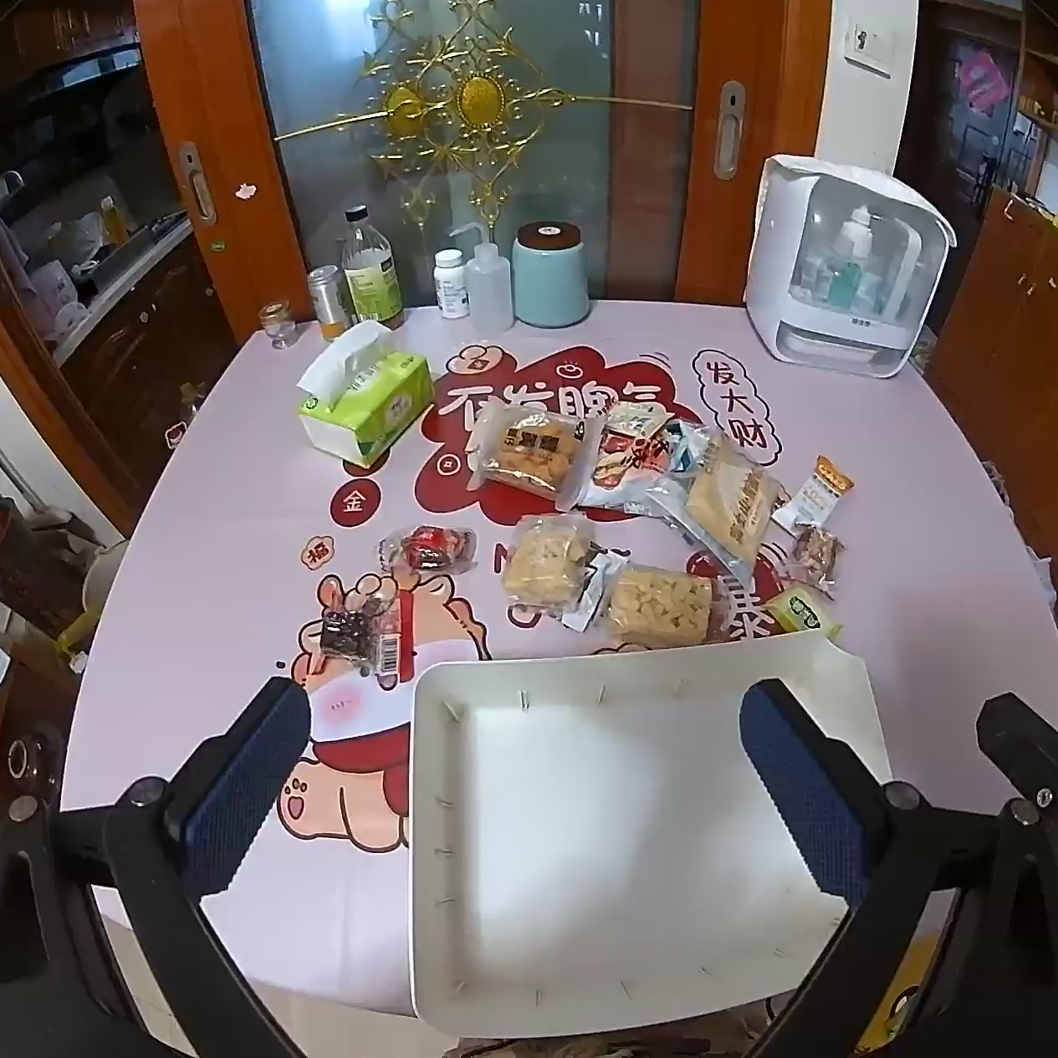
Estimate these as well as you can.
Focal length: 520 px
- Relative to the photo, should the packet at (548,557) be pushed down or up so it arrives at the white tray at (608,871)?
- down
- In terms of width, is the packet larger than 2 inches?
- yes
